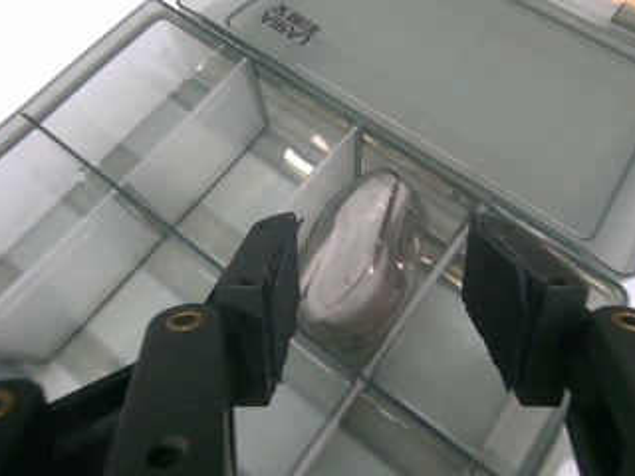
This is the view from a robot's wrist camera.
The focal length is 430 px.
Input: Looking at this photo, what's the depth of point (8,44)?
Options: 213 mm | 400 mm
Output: 213 mm
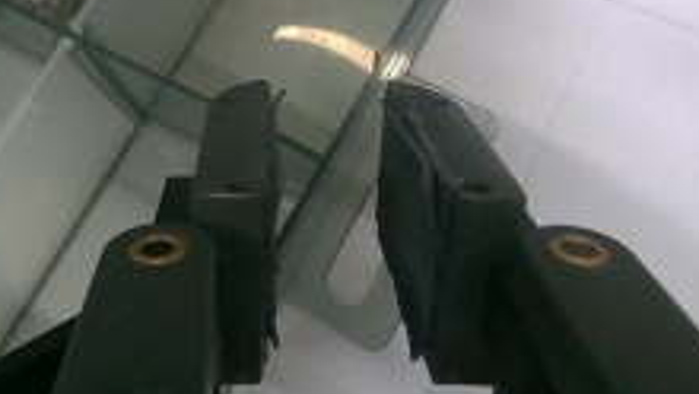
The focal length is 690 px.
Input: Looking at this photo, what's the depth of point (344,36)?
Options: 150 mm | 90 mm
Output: 150 mm
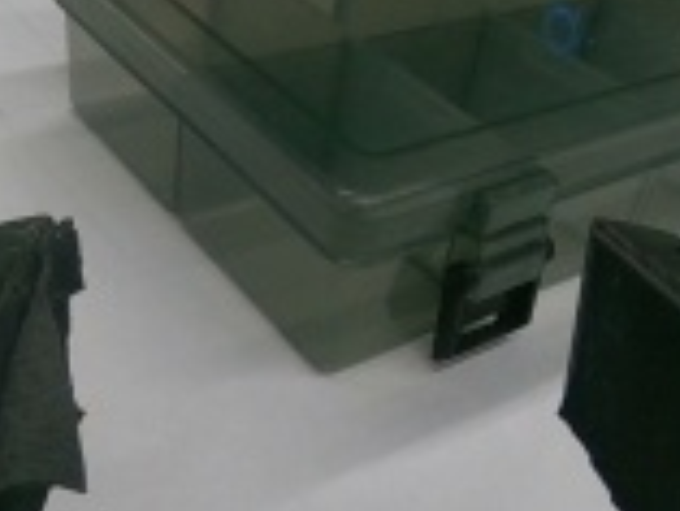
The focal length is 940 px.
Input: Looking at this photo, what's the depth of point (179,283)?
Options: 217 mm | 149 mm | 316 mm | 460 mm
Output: 217 mm
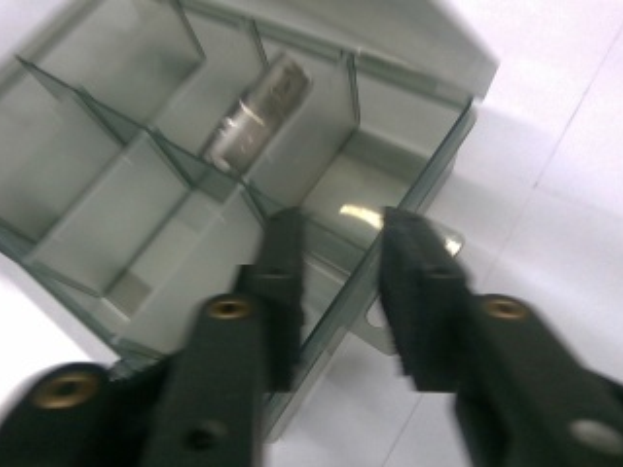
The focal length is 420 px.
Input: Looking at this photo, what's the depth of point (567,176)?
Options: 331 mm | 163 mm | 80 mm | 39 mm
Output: 163 mm
